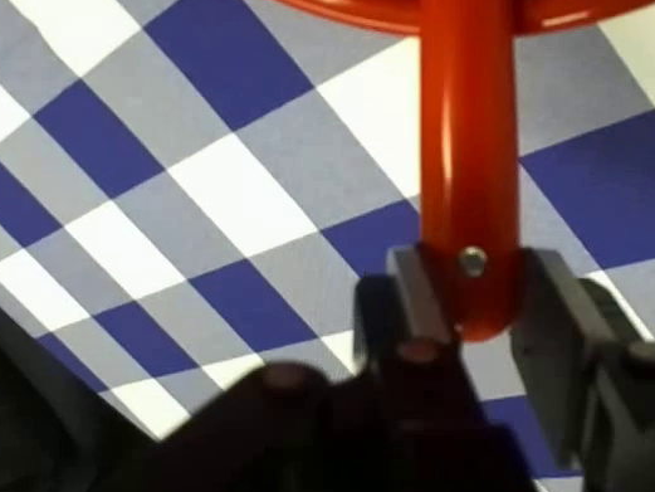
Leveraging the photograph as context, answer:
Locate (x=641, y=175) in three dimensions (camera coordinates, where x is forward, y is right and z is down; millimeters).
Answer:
(234, 79, -18)

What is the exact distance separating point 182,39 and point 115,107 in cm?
5.0

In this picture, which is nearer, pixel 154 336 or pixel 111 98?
pixel 111 98

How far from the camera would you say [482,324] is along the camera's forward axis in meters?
0.161

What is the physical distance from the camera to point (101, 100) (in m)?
0.311

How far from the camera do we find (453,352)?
0.423 feet

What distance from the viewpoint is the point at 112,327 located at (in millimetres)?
422

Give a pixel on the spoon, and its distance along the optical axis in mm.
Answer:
[465, 93], 155 mm

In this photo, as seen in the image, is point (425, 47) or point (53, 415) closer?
point (425, 47)

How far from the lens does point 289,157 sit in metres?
0.288

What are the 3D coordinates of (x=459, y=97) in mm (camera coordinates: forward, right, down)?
(155, 22, -25)

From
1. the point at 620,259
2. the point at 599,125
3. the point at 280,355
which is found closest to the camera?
the point at 599,125

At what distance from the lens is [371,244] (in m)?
0.300

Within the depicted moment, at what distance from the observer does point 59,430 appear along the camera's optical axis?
1.235 metres

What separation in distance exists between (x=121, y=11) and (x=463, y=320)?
6.60 inches

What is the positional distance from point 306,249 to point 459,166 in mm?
164

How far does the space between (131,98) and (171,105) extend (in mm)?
17

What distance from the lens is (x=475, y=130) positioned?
0.156 metres
